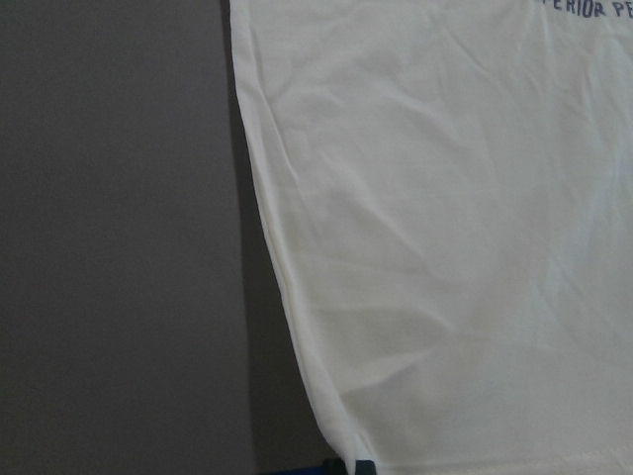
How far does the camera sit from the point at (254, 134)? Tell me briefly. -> Roughly 19.8 cm.
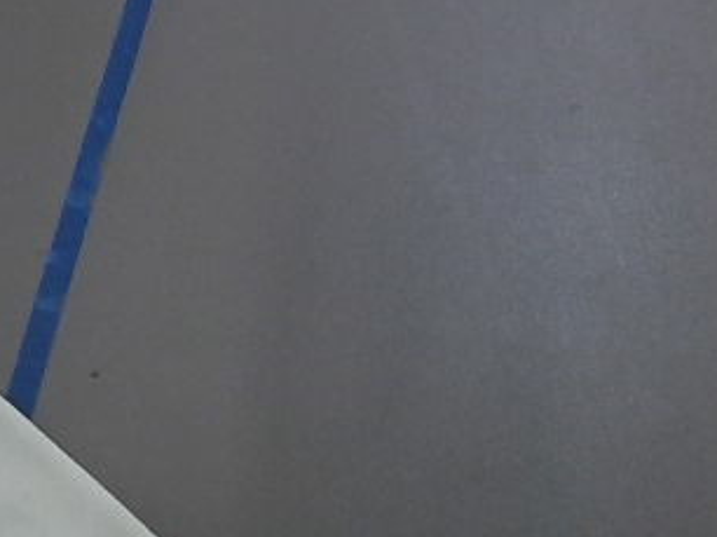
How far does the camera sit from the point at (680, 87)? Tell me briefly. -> Roughly 35.6 cm.
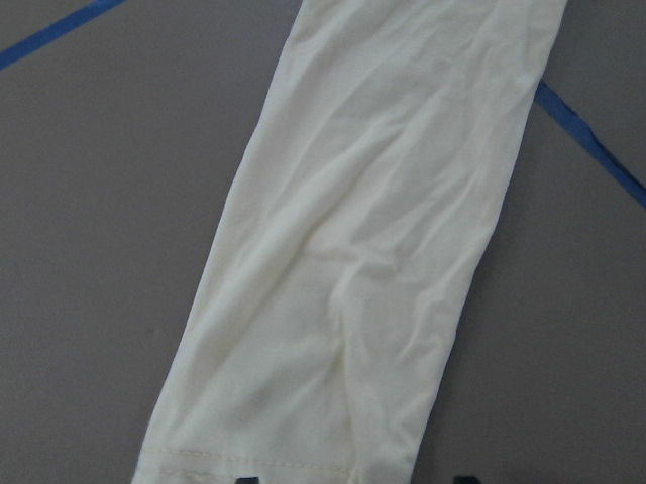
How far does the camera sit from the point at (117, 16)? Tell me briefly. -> Roughly 23.3 cm.
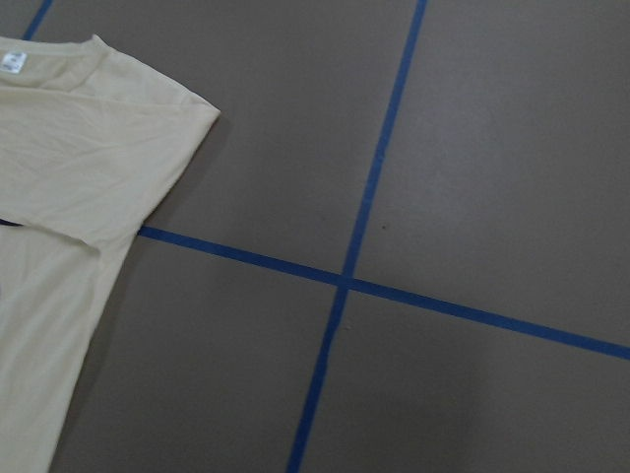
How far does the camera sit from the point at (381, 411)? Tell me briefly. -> Roughly 35.6 cm.
